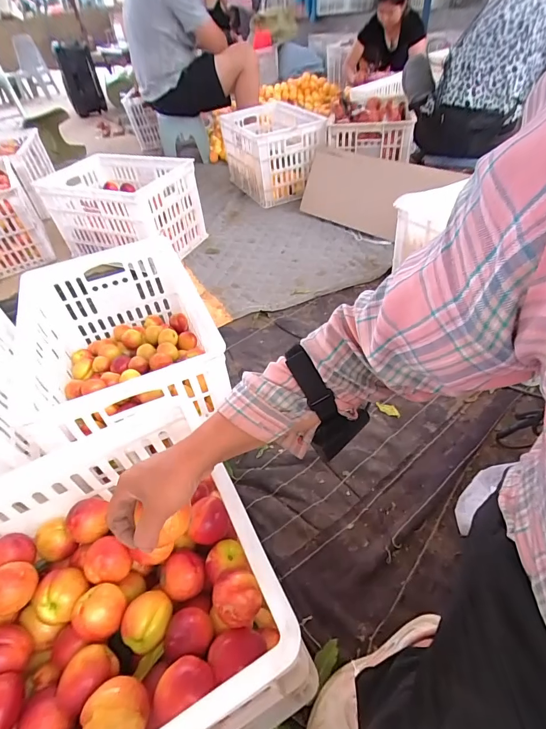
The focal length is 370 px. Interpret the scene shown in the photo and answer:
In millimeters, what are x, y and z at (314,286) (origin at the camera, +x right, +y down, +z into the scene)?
(138, -257, 1233)

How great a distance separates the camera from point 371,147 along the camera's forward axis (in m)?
1.436

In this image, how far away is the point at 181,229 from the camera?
4.525 feet

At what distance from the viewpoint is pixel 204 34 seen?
1.611 meters

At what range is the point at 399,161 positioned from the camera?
1.459 meters

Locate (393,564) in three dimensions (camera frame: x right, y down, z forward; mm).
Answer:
(204, 337, 626)

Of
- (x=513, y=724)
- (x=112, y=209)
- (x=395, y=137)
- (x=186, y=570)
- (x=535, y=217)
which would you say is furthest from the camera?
(x=395, y=137)

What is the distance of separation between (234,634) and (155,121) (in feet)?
8.196

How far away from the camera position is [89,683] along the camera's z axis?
388 mm

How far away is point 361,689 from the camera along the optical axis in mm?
451

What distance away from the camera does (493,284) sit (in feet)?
0.637

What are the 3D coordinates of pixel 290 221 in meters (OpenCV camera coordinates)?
(0.074, -0.585, 1.527)

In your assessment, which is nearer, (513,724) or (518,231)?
(518,231)

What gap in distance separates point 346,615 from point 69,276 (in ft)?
2.994

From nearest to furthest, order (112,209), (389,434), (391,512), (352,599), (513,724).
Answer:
(513,724) → (352,599) → (391,512) → (389,434) → (112,209)

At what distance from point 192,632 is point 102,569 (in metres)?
0.140

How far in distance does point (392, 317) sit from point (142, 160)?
145.9 cm

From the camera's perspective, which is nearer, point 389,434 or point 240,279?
point 389,434

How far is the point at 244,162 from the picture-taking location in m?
1.685

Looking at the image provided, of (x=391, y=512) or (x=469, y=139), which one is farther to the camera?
(x=469, y=139)

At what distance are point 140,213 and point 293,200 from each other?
0.728 m

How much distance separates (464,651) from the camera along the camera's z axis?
10.90 inches

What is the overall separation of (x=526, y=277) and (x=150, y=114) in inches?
95.61
